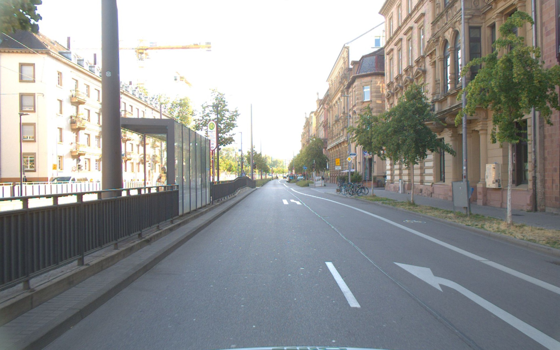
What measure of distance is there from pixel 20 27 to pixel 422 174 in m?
30.7

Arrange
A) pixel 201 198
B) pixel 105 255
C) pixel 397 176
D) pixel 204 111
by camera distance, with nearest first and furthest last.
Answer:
pixel 105 255, pixel 201 198, pixel 204 111, pixel 397 176

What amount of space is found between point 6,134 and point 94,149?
14.1 meters

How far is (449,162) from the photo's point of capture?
2711 cm

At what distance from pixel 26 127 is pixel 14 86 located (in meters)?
4.51

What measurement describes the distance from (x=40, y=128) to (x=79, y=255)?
52050mm

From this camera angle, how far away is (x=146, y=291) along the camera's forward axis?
629cm

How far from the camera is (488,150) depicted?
2201 cm

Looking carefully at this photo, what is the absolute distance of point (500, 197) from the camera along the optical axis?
2059cm

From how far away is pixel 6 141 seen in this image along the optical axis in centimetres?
5200

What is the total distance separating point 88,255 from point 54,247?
0.89 meters

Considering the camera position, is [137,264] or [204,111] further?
[204,111]

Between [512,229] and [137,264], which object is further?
[512,229]

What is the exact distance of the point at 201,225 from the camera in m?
13.4

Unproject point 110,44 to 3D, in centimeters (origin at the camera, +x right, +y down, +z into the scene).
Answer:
(-326, -228, 884)

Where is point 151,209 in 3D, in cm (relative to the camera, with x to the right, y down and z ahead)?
(-284, 77, 1008)

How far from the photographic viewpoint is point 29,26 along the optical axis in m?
5.50

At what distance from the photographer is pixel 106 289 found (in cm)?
588

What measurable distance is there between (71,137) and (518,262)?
58541 mm

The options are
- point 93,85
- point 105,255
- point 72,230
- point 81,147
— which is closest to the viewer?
point 72,230

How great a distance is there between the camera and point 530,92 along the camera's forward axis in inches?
508

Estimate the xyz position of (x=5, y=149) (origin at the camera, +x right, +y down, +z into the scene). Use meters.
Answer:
(-30.83, -2.35, 52.01)

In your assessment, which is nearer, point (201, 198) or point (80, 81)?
point (201, 198)
